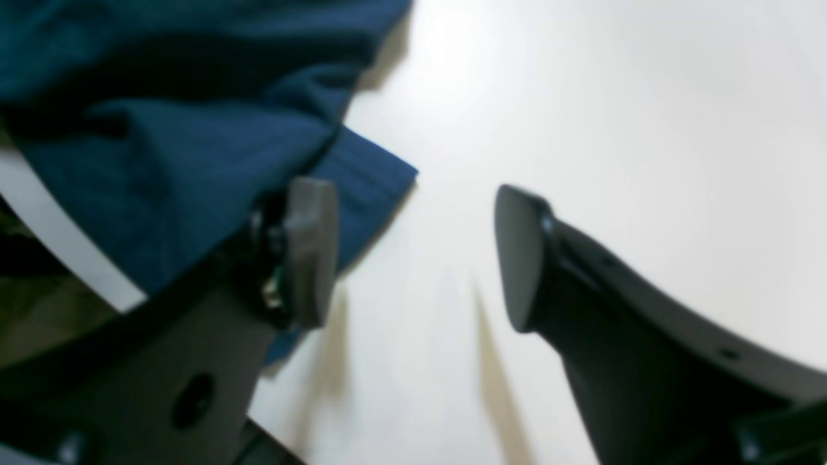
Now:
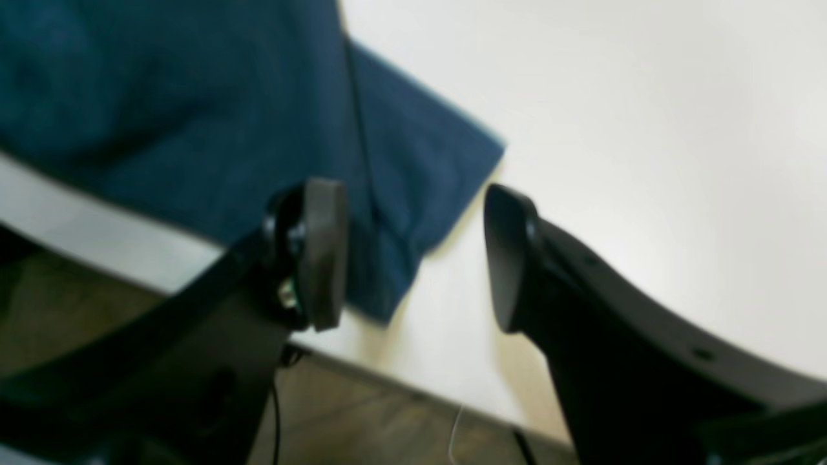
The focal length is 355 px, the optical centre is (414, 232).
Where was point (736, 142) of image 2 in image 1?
out of view
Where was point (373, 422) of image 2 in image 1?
out of view
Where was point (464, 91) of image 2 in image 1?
hidden
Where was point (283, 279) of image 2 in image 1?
on the gripper
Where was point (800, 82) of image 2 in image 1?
out of view
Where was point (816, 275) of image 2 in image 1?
out of view
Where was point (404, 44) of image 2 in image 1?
hidden
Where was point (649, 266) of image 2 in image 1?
out of view
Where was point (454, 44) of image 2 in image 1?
hidden
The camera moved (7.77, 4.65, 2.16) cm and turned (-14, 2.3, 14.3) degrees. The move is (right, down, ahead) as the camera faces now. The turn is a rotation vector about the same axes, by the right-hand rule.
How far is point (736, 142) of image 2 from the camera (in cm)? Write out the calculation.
Match in image 1: out of view, so can't triangulate
Depth by eye: about 16.8 cm
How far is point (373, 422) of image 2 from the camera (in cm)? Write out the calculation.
Match in image 1: out of view, so can't triangulate
Depth by eye: about 103.2 cm
